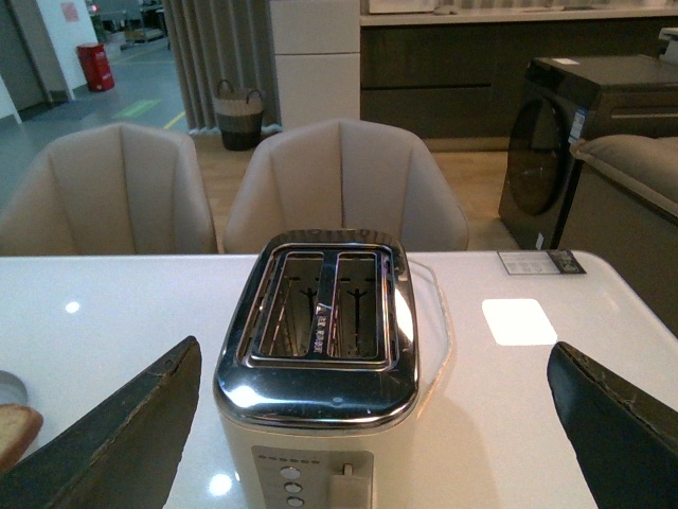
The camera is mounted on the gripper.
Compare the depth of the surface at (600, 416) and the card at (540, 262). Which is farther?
the card at (540, 262)
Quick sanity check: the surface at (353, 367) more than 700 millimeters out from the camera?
nope
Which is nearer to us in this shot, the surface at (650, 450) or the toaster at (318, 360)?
the surface at (650, 450)
